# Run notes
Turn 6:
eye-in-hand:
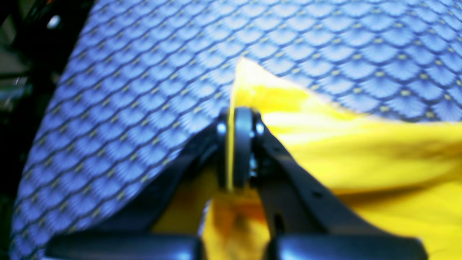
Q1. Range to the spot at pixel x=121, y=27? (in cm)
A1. Its depth is about 27.0 cm.

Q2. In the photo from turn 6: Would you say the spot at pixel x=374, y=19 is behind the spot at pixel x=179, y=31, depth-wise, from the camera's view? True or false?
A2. False

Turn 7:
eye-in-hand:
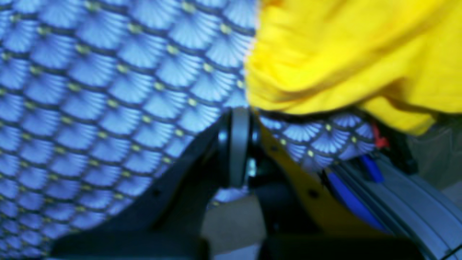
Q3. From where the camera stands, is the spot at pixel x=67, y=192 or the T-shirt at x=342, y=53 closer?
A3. The T-shirt at x=342, y=53.

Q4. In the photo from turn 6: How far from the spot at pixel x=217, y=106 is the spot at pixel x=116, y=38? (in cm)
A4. Looks like 18.2 cm.

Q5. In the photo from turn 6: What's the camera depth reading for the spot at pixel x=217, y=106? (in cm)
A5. The spot at pixel x=217, y=106 sits about 20.8 cm away.

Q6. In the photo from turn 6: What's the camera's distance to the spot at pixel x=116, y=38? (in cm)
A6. It's about 26.4 cm away.

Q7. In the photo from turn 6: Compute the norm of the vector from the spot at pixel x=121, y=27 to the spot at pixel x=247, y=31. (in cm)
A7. 17.8 cm or so.

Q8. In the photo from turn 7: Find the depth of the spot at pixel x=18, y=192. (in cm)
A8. Roughly 17.7 cm.

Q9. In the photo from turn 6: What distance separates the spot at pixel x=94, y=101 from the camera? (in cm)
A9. 23.6 cm from the camera.

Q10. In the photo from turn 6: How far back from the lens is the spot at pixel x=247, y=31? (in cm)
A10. It's 23.5 cm away.

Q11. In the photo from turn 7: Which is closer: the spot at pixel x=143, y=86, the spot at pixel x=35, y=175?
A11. Should be the spot at pixel x=143, y=86.

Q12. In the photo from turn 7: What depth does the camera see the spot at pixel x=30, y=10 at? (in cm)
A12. Looks like 12.4 cm.

